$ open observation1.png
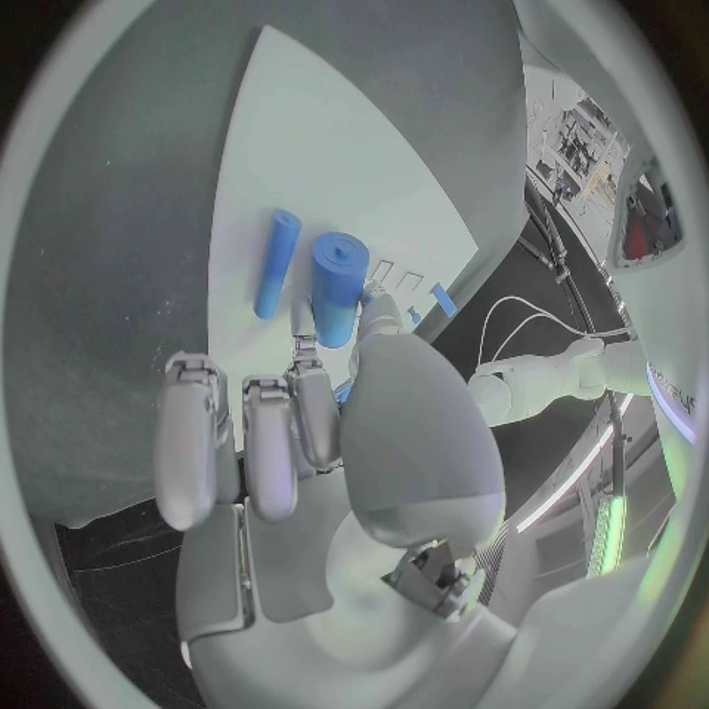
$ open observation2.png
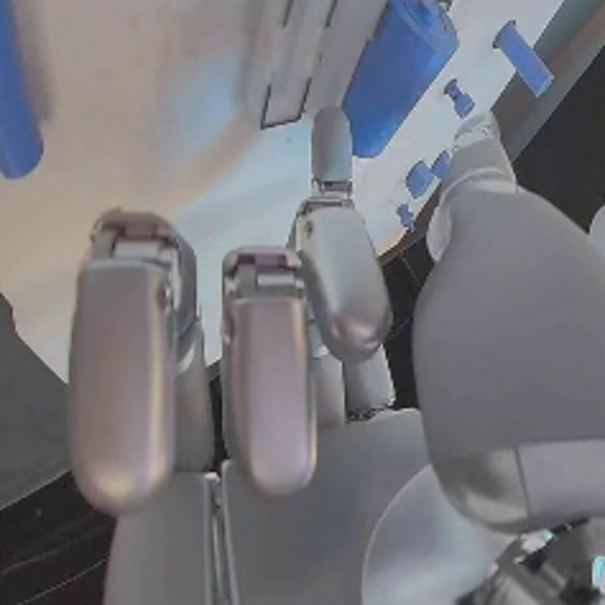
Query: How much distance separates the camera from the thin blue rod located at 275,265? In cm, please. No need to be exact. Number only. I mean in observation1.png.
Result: 9
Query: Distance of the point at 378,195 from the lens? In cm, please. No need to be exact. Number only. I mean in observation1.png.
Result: 11
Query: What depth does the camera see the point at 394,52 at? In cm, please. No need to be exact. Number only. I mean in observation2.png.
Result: 10
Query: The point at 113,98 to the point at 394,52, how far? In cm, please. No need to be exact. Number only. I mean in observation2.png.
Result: 9
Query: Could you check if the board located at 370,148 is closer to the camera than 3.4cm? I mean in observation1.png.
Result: Nope
